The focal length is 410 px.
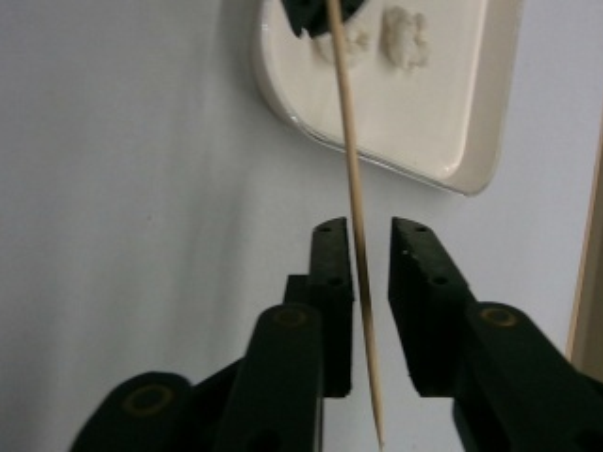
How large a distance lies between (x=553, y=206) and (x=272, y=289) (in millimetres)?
274

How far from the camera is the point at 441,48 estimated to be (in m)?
0.20

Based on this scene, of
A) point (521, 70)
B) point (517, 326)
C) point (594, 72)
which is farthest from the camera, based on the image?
point (594, 72)

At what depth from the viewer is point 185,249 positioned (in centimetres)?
12.8

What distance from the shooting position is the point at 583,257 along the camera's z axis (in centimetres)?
38.4

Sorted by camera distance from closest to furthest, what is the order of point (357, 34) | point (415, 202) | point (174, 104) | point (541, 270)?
point (174, 104)
point (357, 34)
point (415, 202)
point (541, 270)

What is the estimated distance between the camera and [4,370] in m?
0.10

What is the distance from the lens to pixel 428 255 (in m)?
0.08

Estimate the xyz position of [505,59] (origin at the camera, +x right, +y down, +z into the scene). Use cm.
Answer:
(11.0, -9.0, 21.1)

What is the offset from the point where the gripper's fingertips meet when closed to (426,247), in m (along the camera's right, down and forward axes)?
(0.009, -0.004, -0.025)

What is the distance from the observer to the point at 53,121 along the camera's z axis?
104mm

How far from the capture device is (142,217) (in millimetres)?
119

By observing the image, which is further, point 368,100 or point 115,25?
point 368,100

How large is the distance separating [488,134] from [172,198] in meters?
0.17

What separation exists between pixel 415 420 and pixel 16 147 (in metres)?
0.22

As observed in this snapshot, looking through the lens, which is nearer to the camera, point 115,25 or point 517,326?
point 517,326

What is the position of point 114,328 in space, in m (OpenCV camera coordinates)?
(-0.052, 0.028, 0.117)

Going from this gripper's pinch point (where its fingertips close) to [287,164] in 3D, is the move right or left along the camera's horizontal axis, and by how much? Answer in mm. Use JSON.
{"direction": "left", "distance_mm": 23}

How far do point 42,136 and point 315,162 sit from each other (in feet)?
0.28

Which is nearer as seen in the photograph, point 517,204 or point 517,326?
point 517,326

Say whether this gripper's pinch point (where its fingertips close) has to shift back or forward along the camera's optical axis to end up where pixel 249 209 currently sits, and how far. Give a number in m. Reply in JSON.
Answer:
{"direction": "forward", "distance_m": 0.029}

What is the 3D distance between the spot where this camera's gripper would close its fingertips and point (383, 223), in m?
0.08

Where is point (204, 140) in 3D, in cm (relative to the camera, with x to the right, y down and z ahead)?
(-2.9, -2.6, 12.8)

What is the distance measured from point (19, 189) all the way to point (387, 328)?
6.05 inches

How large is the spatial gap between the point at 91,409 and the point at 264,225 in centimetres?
7.3

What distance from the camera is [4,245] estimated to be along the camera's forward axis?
100mm

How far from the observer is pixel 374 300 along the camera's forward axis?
186 mm
